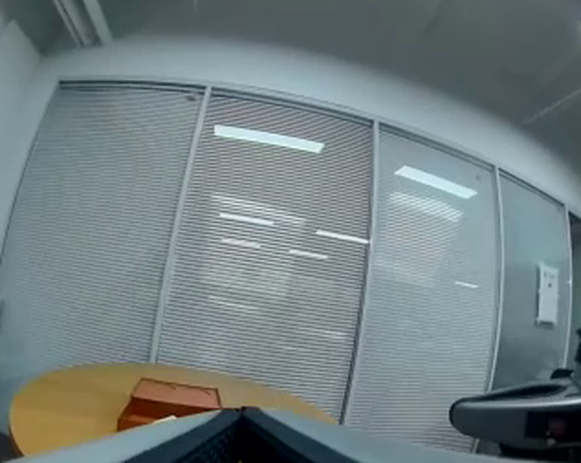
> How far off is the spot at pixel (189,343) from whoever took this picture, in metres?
1.300 m
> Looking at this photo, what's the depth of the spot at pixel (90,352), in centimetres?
116.6 cm
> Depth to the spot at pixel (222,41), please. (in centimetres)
182.0 cm
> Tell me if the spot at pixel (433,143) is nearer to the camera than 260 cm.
yes
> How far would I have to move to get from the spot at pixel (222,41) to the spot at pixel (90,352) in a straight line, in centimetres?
223.9 cm
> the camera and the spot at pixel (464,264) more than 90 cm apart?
yes
